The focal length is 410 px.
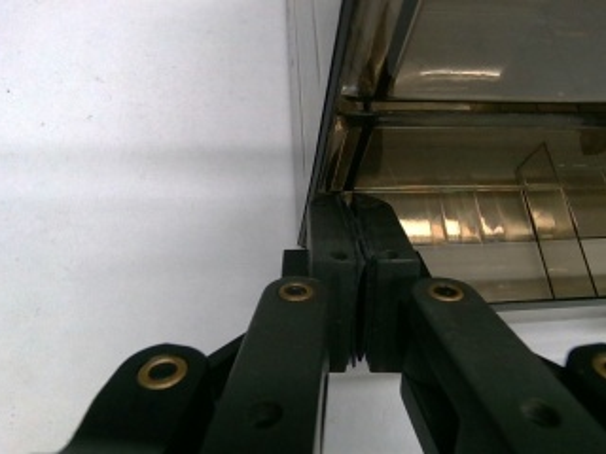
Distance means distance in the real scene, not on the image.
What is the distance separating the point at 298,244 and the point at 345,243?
50 millimetres

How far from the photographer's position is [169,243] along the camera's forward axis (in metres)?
0.13

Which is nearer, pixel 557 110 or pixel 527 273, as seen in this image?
pixel 557 110

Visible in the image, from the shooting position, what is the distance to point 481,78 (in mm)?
60

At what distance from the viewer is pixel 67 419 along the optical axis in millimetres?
113

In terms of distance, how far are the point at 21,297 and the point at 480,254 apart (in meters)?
0.14

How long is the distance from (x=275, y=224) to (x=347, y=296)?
0.06 m

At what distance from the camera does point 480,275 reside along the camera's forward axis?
125 mm

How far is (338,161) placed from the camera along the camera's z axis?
0.254 feet

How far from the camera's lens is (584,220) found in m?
0.14

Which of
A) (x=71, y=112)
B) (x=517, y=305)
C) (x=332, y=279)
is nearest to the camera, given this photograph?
(x=332, y=279)

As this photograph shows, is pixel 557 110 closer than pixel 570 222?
Yes

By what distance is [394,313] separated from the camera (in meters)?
0.08

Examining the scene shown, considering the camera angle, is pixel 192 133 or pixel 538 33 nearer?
pixel 538 33

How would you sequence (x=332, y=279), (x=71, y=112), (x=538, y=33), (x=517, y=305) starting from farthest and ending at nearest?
(x=71, y=112) > (x=517, y=305) > (x=332, y=279) > (x=538, y=33)

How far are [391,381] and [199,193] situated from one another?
86 millimetres

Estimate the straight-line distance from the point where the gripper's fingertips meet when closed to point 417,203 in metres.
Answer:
0.04

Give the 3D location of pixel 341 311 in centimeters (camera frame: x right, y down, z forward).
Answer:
(0.8, 1.6, 7.9)

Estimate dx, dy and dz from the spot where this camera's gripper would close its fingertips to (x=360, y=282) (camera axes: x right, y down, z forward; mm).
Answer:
(-3, 5, -31)

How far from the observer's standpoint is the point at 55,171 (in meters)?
0.14

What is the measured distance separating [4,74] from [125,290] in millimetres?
97

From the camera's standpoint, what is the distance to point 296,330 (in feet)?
0.21

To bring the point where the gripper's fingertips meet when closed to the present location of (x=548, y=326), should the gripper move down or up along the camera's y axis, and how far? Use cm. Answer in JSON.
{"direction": "down", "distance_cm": 2.3}

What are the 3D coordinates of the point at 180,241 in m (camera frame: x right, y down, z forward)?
(-0.039, 0.005, 0.135)

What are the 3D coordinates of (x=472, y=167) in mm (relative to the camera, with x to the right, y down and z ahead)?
(59, -21, 139)

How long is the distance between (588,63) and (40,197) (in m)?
0.15

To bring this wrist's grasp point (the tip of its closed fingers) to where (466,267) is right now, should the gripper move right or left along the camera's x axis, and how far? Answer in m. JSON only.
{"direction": "right", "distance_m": 0.037}
